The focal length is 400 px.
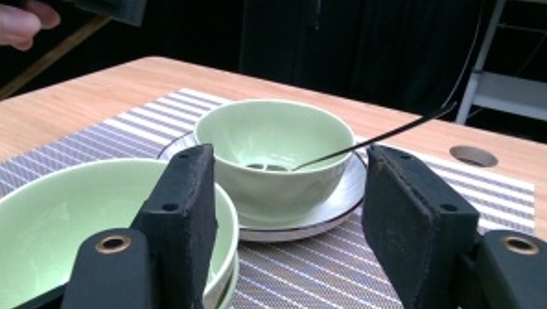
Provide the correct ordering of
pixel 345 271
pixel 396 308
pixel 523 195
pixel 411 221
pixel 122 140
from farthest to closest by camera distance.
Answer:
pixel 122 140
pixel 523 195
pixel 345 271
pixel 396 308
pixel 411 221

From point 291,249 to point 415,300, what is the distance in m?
0.222

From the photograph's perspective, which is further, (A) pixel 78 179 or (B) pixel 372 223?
(A) pixel 78 179

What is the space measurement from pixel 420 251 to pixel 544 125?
2280 millimetres

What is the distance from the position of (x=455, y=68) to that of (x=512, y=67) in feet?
0.783

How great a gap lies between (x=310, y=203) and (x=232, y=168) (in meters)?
0.063

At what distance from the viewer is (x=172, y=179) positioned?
8.7 cm

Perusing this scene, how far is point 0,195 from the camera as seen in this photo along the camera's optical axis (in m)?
0.332

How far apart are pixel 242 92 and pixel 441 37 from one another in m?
1.688

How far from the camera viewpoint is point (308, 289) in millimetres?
266

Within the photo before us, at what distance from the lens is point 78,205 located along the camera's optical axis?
21.8 centimetres

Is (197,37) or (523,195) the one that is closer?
(523,195)

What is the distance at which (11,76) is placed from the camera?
3.676 feet

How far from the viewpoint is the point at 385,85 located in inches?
87.53

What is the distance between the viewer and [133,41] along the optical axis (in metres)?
1.465

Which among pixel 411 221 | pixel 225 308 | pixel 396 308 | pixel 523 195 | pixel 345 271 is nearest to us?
pixel 411 221

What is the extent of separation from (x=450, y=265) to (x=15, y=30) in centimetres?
22.8

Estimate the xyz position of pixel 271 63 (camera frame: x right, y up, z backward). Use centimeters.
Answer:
(-0.9, 38.0, -168.0)

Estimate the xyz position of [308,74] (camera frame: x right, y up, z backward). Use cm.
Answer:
(15.0, 34.7, -175.3)

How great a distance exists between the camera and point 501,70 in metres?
1.879

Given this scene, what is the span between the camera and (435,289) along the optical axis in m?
0.078

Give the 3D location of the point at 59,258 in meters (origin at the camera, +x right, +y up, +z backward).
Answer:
(-0.117, -0.057, -0.211)

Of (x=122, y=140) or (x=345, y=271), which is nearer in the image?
(x=345, y=271)
